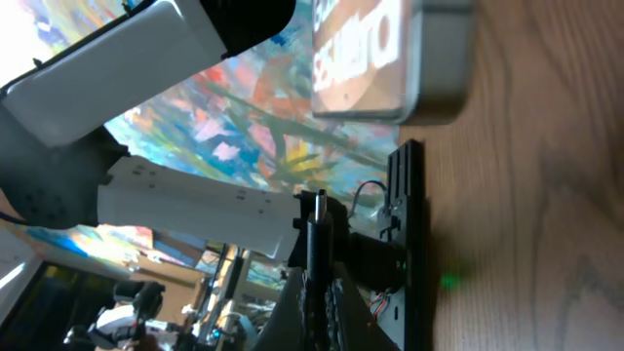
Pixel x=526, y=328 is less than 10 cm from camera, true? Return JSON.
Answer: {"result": false}
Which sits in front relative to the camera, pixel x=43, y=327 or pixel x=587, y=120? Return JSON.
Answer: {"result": "pixel x=587, y=120"}
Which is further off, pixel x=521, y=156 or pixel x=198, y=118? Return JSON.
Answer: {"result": "pixel x=198, y=118"}
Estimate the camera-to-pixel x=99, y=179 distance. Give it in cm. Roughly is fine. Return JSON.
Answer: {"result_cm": 29}
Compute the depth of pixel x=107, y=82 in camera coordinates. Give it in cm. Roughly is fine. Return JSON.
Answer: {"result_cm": 24}
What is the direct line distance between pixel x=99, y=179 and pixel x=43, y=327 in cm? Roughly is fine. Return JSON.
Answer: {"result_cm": 474}
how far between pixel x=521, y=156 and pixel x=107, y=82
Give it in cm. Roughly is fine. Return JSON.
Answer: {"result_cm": 38}
